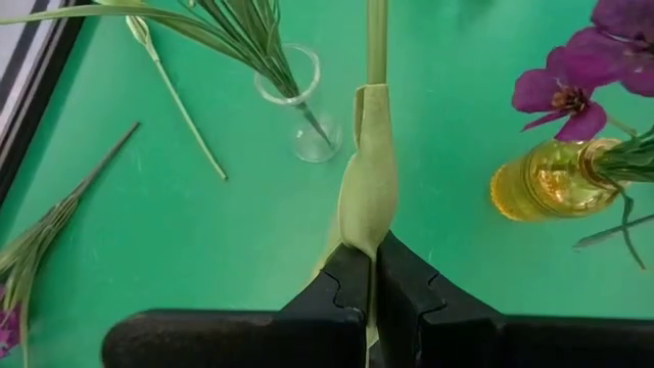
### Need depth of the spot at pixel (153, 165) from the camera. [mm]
The camera sees the spot at pixel (153, 165) at a depth of 385 mm.

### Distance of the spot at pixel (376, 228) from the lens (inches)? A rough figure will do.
The spot at pixel (376, 228) has a depth from the camera of 4 in.

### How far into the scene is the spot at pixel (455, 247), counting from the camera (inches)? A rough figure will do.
From the viewpoint of this photo, the spot at pixel (455, 247) is 14 in away.

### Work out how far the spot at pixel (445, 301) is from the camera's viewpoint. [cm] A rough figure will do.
In camera coordinates, the spot at pixel (445, 301) has a depth of 6 cm.

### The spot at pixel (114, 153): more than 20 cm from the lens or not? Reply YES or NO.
YES.

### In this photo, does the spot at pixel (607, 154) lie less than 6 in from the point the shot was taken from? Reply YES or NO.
NO.

